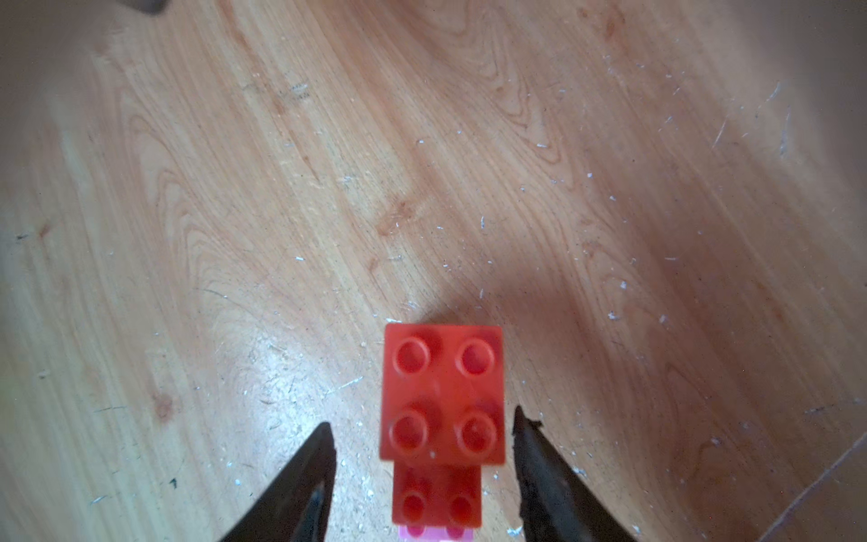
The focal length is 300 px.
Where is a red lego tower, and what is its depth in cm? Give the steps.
Location: (444, 396)
Endpoints: (380, 427), (504, 430)
Size in the image = √((504 - 380)² + (430 - 427)²) = 124 px
Real size ≈ 3.4 cm
Distance from the camera = focal length · real size / size in the image = 300 · 3.4 / 124 = 8.2 cm
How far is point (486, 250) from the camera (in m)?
0.179
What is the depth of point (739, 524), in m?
0.157
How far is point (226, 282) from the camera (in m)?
0.182
